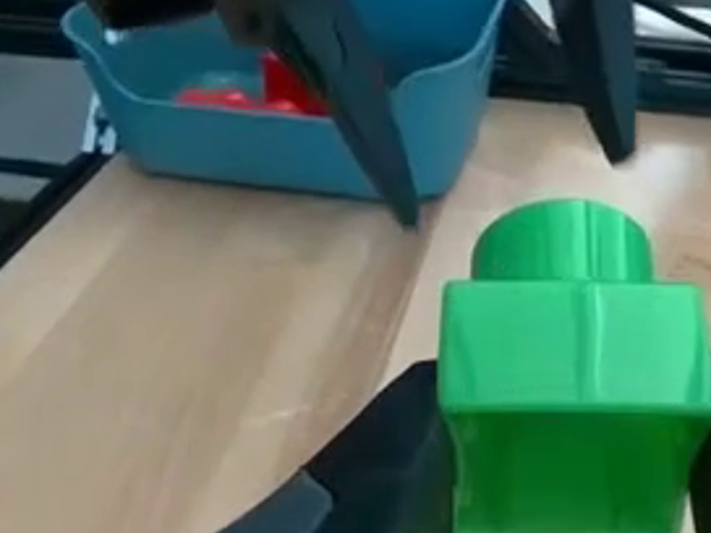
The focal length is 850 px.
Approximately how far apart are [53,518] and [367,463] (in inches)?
9.58

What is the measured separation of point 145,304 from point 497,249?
0.942 ft

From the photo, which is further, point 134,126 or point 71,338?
point 134,126

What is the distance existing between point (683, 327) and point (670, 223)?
33.5cm

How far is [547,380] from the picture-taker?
88mm

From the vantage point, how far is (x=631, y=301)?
9.0 centimetres

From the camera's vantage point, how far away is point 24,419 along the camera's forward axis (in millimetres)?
328

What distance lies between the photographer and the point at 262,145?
16.60 inches

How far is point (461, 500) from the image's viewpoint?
0.100m

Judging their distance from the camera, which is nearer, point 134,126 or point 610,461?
point 610,461

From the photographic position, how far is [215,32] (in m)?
0.518

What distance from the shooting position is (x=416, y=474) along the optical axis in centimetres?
7.7

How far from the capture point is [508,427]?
0.089m

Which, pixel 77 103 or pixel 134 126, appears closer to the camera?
pixel 134 126

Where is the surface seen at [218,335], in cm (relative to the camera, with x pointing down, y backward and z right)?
(2.8, -35.7, -5.4)

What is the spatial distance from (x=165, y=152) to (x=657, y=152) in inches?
10.25

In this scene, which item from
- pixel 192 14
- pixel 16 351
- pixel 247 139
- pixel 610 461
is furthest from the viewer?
pixel 247 139

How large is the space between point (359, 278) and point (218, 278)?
0.062 m

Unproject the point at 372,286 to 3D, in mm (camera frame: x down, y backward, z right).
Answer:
(8, -375, 9)

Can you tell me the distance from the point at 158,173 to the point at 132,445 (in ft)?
0.594

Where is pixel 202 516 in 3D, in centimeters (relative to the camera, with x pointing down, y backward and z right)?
(8.1, -28.6, -4.8)

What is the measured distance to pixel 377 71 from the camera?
0.648ft

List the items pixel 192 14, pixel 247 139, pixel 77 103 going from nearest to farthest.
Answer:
pixel 192 14
pixel 247 139
pixel 77 103
